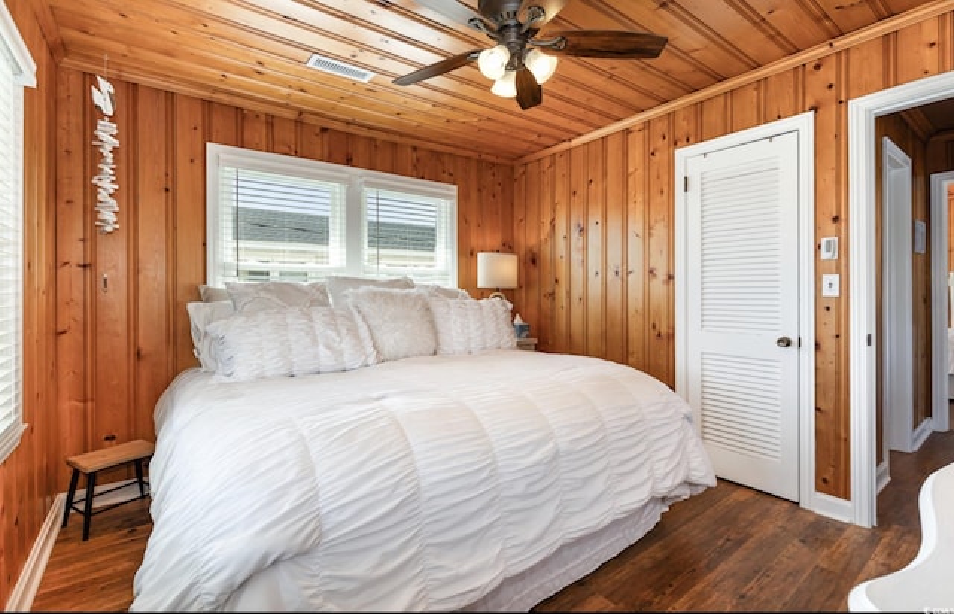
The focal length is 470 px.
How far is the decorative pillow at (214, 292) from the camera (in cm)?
281.8
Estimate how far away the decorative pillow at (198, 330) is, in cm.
261.1
